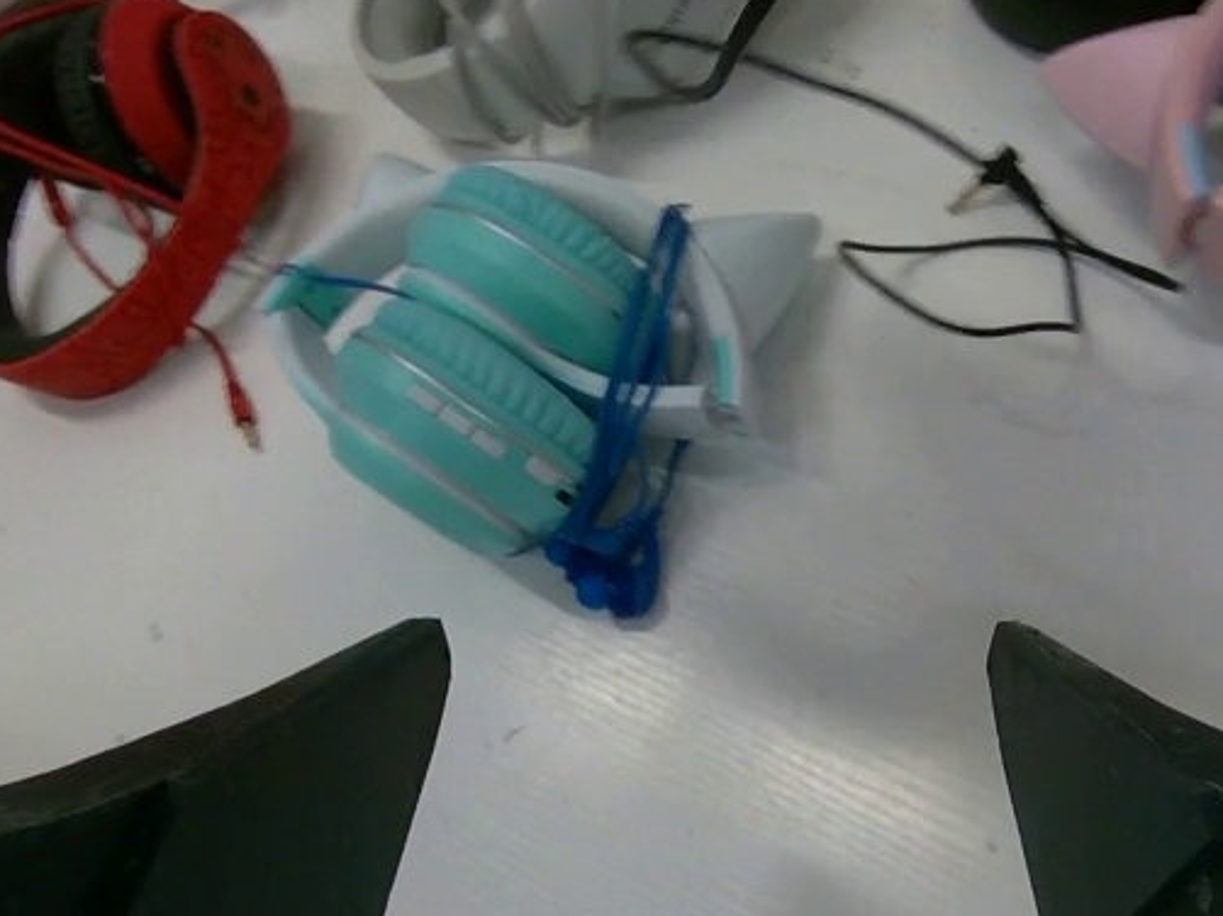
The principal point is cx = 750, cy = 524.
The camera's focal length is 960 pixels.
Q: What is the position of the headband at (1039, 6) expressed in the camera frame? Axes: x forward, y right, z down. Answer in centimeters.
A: (31.6, 9.6, -17.3)
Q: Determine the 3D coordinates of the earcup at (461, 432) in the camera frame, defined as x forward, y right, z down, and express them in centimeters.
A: (25.9, -7.8, -2.5)
